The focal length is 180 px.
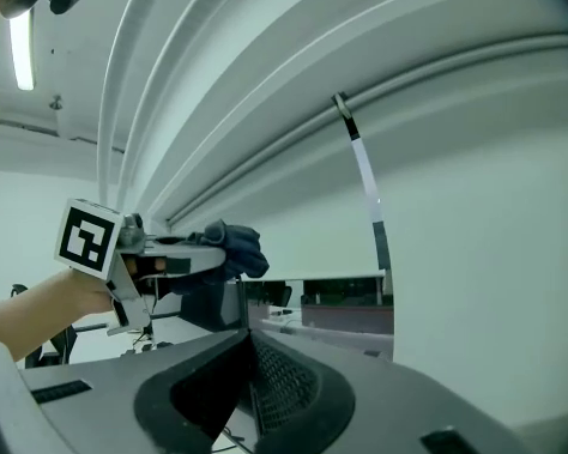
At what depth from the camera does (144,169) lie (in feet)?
5.034

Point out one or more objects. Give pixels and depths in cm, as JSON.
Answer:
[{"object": "cloth", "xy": [236, 248], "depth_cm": 23.2}]

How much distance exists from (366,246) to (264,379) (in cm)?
53.5

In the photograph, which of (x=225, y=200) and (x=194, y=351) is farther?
(x=225, y=200)

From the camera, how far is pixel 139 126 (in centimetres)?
75.7

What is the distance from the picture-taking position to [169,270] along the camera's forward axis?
171 millimetres

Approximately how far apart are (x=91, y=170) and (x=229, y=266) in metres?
3.123

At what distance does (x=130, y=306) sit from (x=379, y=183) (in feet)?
2.129

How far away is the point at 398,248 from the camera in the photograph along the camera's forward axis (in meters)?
0.487

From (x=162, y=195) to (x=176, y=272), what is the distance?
1470 mm

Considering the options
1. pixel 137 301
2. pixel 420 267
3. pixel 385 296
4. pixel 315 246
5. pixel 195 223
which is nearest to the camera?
pixel 137 301

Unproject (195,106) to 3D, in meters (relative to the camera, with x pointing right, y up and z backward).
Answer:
(-0.412, 0.619, -0.755)

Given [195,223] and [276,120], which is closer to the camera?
[276,120]

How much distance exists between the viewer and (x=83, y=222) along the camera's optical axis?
0.350 feet

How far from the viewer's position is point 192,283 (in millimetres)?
223

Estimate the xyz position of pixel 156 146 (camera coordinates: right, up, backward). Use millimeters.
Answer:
(-1030, 703, -1228)

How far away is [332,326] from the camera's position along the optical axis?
60.0 centimetres

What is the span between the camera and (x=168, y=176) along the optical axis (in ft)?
4.173
